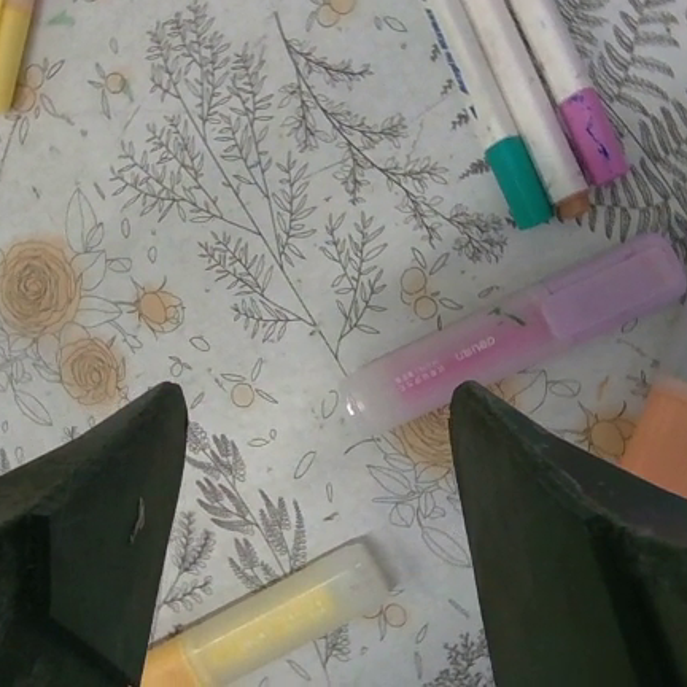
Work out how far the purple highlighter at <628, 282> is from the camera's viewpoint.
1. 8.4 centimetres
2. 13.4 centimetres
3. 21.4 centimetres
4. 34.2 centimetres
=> 3.
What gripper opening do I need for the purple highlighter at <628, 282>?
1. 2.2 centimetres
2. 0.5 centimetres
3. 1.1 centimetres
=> 1.
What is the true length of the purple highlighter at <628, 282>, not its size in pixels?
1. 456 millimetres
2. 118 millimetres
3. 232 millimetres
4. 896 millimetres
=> 2.
